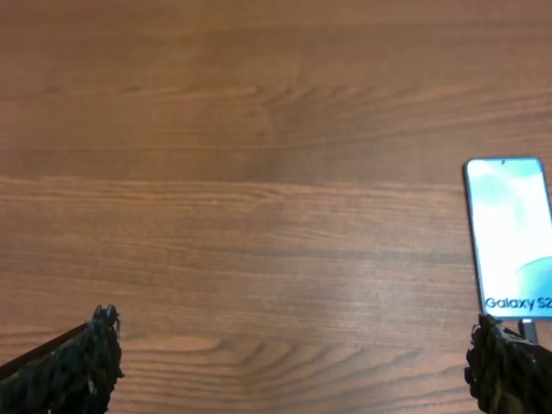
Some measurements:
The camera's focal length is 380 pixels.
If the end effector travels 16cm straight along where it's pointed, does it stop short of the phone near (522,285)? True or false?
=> true
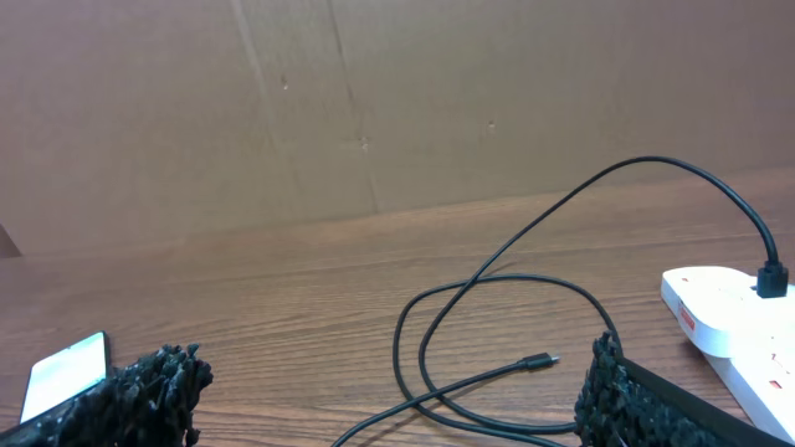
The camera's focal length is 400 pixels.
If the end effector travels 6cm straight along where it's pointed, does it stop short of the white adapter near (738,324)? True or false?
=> true
